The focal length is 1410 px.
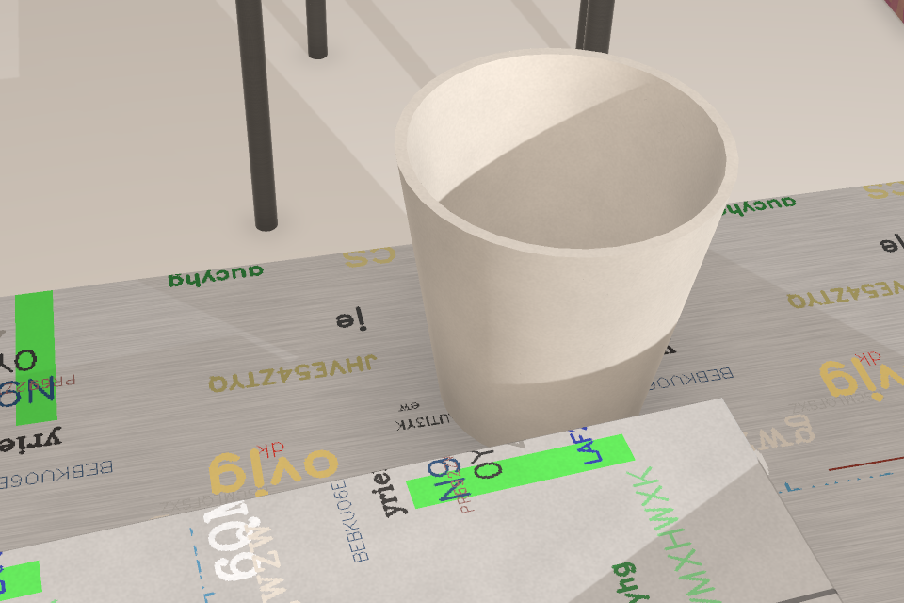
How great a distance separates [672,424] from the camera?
30.7cm

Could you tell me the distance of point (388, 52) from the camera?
2.04 metres

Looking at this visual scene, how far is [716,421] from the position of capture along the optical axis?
308 millimetres

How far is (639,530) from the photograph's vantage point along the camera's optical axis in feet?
0.94

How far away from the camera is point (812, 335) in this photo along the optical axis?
42.7cm

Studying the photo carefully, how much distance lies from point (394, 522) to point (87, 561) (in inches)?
2.39

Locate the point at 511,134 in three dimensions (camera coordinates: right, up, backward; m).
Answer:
(0.017, 0.046, -0.391)

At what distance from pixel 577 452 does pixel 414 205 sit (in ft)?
0.25

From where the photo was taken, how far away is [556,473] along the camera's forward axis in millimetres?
296

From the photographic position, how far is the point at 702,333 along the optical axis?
0.43 meters

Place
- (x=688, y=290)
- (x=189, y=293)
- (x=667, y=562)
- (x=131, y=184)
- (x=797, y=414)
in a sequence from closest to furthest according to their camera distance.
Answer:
(x=667, y=562) < (x=688, y=290) < (x=797, y=414) < (x=189, y=293) < (x=131, y=184)

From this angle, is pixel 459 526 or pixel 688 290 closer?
pixel 459 526

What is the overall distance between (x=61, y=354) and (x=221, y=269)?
0.06 meters

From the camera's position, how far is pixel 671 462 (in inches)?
11.79

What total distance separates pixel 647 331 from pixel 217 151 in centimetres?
156.0

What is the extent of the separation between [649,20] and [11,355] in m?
1.81

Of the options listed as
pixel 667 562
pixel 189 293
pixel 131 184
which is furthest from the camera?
pixel 131 184

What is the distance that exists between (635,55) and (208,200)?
0.67 metres

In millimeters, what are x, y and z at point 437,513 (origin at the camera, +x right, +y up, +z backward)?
(-3, -43, -288)

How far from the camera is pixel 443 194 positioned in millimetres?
385

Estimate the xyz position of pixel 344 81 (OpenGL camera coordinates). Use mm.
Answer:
(-151, 308, -1982)

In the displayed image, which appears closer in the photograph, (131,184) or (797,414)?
(797,414)
